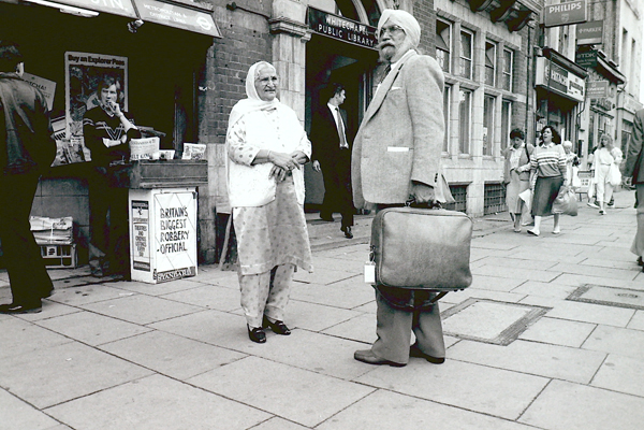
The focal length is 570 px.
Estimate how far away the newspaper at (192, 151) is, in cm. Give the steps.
Endpoints: (182, 151), (205, 151)
True size ≈ 25.1 cm
Size in pixels = 205 - 182 = 23 px
Distance from the camera = focal length · true size / size in pixels = 570 · 25.1 / 23 = 622.0 cm
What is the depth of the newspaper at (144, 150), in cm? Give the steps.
Endpoints: (129, 149), (159, 149)
True size ≈ 31.2 cm
Size in pixels = 159 - 129 = 30 px
Distance from the camera = focal length · true size / size in pixels = 570 · 31.2 / 30 = 592.8 cm
